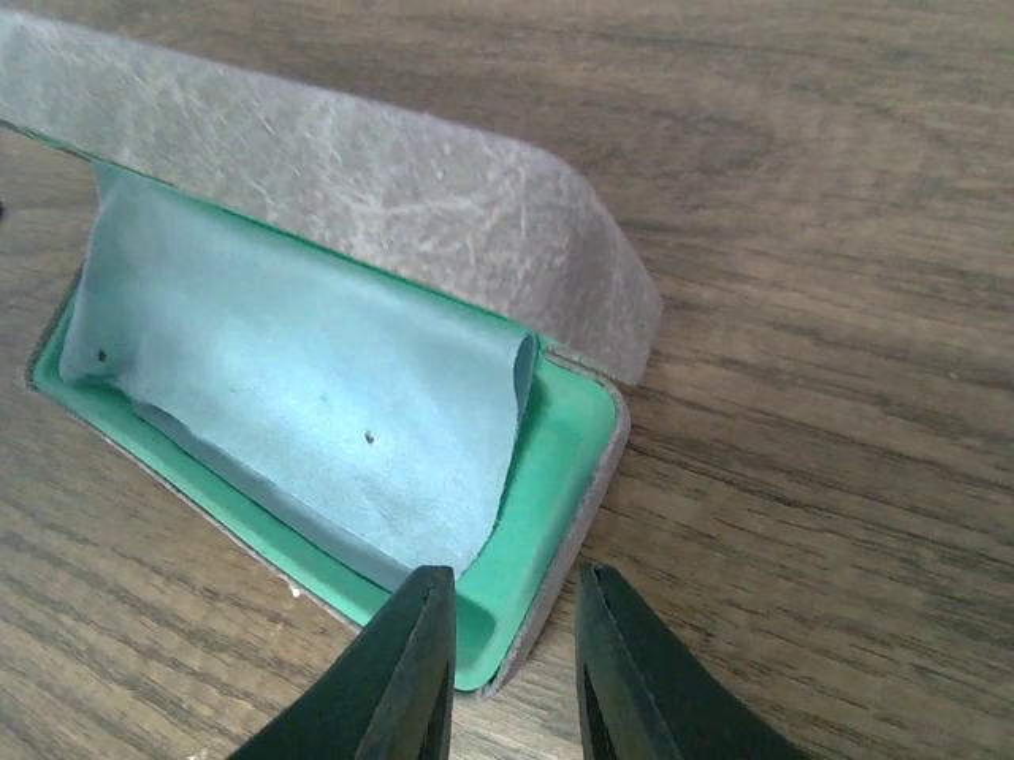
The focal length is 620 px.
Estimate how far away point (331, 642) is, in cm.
14.2
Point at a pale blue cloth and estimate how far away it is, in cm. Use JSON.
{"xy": [346, 395], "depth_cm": 14.8}
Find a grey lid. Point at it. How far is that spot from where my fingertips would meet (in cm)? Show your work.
Where the fingertips would meet: pixel (514, 603), depth: about 9.5 cm
Grey lid: pixel (480, 217), depth: about 5.8 cm
Ahead = object depth - fingertip depth = 5.8 - 9.5 = -3.7 cm
Right of the fingertips: about -0.4 cm
Down from the fingertips: about -5.0 cm
Total distance = sqrt(ahead^2 + right^2 + down^2) = sqrt((-3.7)^2 + (-0.4)^2 + (-5.0)^2) = 6.2 cm
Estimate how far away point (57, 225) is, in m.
0.21
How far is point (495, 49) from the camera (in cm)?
16.7
